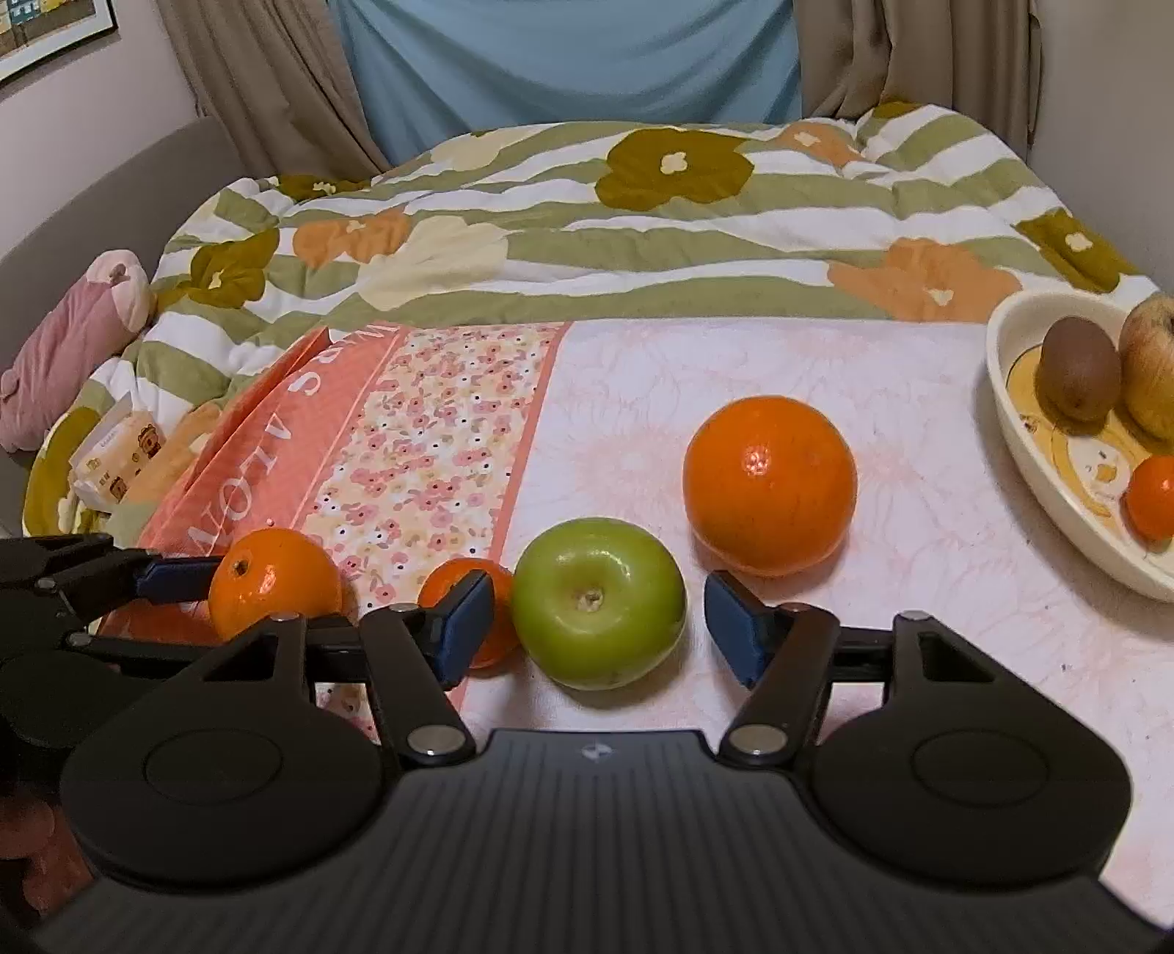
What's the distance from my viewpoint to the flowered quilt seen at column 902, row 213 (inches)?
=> about 25.5 in
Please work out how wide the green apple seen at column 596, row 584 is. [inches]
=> about 2.0 in
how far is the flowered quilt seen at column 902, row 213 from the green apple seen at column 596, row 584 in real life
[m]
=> about 0.771 m
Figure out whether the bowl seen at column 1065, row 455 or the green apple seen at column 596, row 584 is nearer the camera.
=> the green apple
